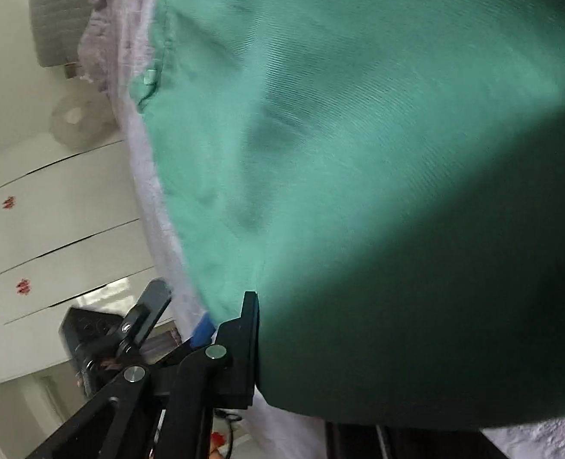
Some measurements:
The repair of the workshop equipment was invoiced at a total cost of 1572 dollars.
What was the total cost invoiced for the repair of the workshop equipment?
1572 dollars

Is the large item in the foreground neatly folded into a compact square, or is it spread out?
It is spread out rather than folded into a compact square.

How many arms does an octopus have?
An octopus has eight arms.

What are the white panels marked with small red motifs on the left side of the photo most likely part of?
They appear to be the fronts of a white cabinet or chest of drawers.

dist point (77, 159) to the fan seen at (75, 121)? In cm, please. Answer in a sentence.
The distance separating point (77, 159) and the fan seen at (75, 121) is roughly 33 cm.

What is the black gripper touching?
The gripper is touching a piece of green fabric.

